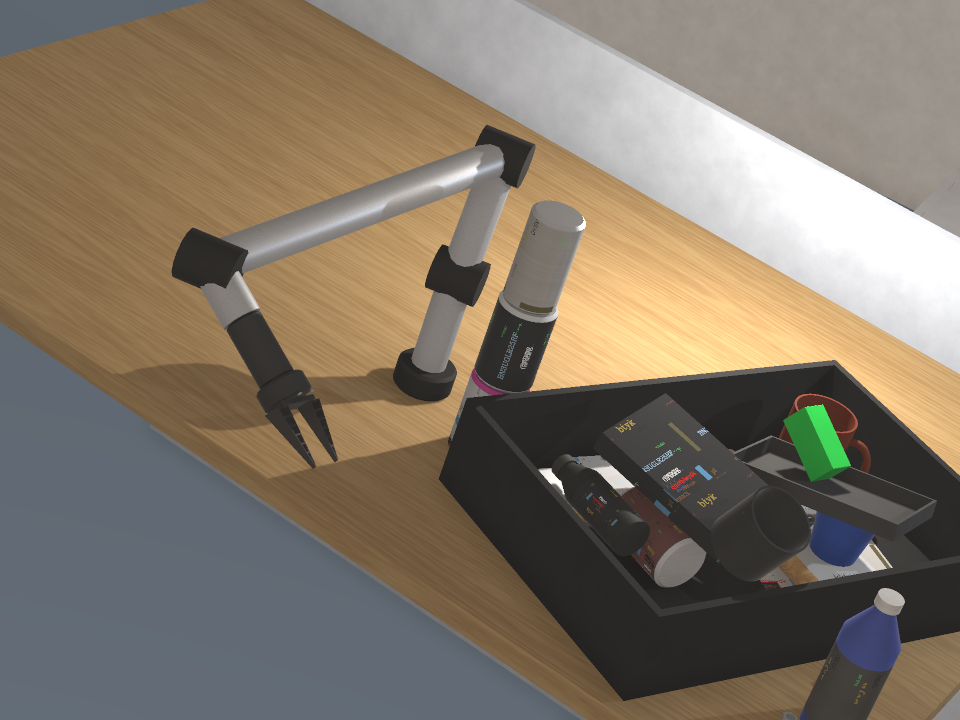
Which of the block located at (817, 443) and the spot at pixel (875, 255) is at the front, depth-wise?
The block located at (817, 443) is nearer the lens.
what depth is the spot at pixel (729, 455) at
I'd estimate 2.77 metres.
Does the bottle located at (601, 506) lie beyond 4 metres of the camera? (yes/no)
No
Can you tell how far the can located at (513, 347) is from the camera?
Around 2.72 metres.
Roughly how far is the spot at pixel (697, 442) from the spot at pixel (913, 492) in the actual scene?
Around 0.29 metres.
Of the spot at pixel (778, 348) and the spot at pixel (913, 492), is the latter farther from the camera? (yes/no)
No
